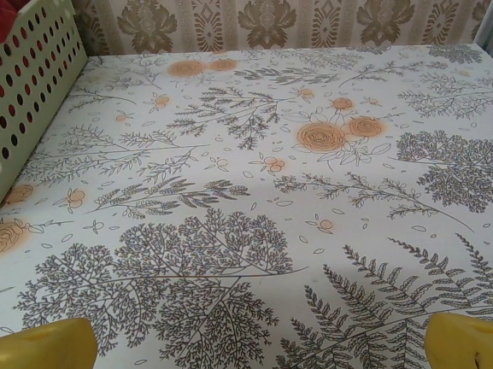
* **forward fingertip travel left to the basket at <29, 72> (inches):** 8.4
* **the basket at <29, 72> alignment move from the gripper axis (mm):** left by 181 and up by 56
